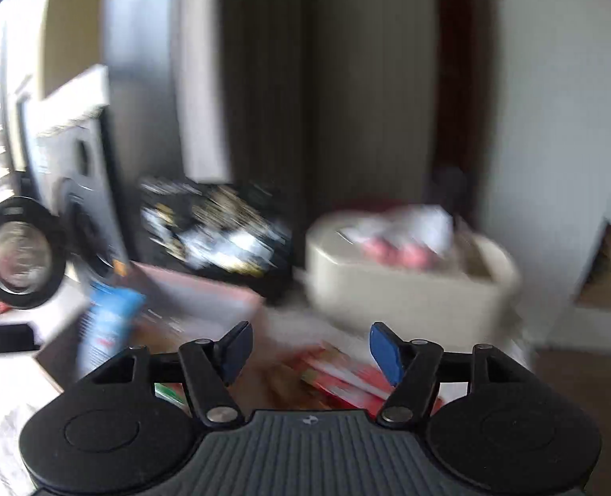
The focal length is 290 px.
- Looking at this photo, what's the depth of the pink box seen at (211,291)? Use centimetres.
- I'd say 30.5 cm.
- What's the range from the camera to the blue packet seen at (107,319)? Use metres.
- Its depth is about 0.247 m.
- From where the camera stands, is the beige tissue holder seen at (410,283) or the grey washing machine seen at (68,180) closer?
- Closer: the beige tissue holder
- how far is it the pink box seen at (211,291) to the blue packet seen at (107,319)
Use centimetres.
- Roughly 11.8 cm in a straight line.
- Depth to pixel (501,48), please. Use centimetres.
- 54.4 cm from the camera.
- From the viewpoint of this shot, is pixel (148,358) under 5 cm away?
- no
